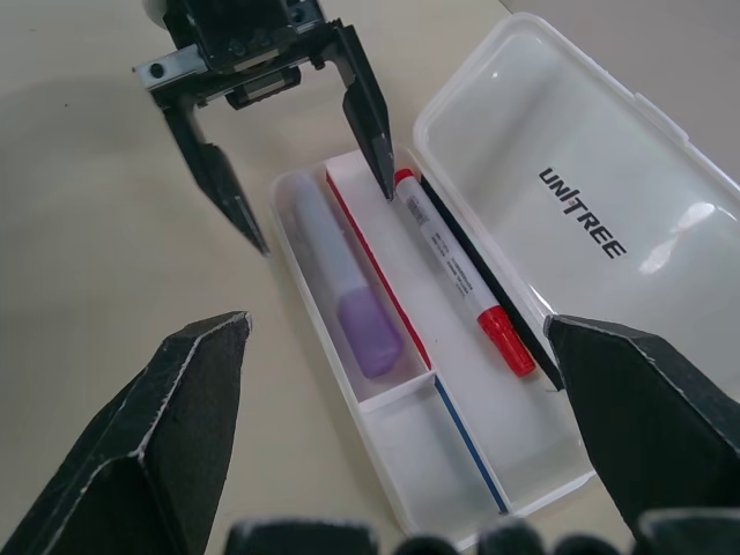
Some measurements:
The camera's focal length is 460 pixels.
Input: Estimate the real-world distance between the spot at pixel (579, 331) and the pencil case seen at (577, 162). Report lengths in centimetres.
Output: Around 14.0 centimeters.
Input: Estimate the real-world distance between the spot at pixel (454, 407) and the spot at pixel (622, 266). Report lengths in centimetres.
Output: Around 9.0 centimeters.
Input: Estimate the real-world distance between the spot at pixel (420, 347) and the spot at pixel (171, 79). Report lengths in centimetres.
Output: Around 15.1 centimeters.
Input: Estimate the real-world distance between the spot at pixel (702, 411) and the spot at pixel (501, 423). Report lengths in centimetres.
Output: Around 13.7 centimeters.
